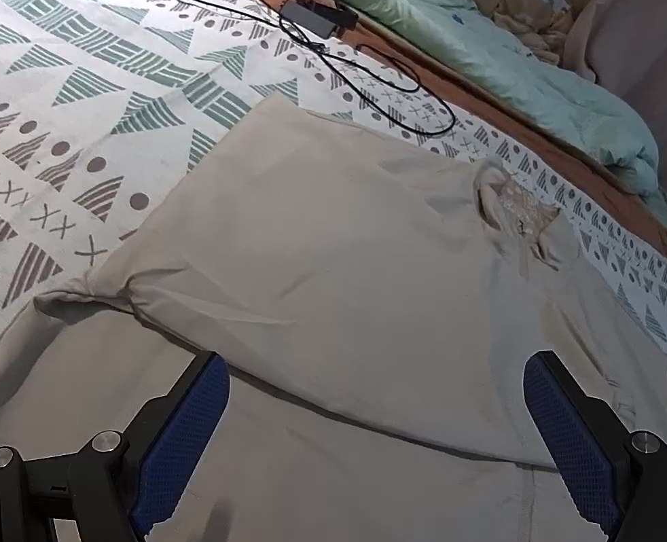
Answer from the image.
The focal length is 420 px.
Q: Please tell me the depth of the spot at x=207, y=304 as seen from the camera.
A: Roughly 0.233 metres from the viewpoint.
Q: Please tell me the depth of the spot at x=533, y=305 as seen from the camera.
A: Roughly 0.385 metres from the viewpoint.
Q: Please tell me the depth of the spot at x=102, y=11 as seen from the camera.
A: Roughly 0.376 metres from the viewpoint.
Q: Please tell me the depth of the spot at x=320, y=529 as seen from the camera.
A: Roughly 0.188 metres from the viewpoint.
